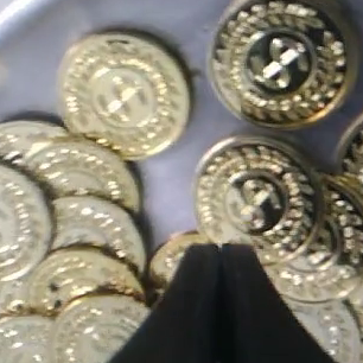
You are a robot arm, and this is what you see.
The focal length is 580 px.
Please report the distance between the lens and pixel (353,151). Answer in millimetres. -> 136 millimetres
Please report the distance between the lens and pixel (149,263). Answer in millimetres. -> 162 millimetres
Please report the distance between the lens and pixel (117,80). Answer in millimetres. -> 143 millimetres
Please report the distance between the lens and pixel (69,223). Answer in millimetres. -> 159 millimetres
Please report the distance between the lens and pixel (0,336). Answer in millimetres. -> 171 millimetres
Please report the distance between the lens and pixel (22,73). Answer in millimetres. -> 146 millimetres
